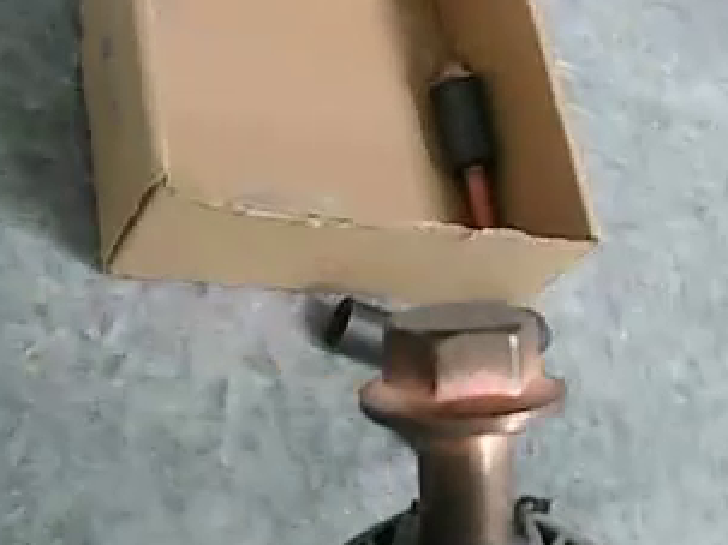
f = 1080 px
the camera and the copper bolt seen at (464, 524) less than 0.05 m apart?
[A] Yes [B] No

B

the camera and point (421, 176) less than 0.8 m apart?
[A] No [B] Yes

B

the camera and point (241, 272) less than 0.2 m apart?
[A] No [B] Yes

A

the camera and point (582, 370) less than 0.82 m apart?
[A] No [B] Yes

B

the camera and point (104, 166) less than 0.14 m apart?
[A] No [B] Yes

A

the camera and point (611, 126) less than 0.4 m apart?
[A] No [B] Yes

A

